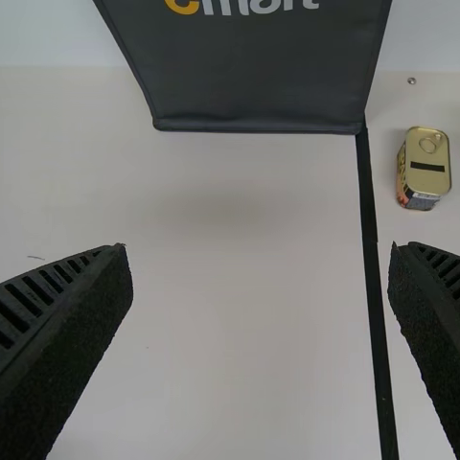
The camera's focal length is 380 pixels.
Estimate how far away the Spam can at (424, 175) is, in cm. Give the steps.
True span ≈ 10.9 cm
Edges: (424, 127), (424, 210)
Apparent span = 210 - 127 = 83 px
Distance = focal length * true span / apparent span = 380 * 10.9 / 83 = 49.9 cm
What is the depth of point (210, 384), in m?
0.40
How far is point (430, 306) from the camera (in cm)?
8.5
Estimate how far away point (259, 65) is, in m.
0.44
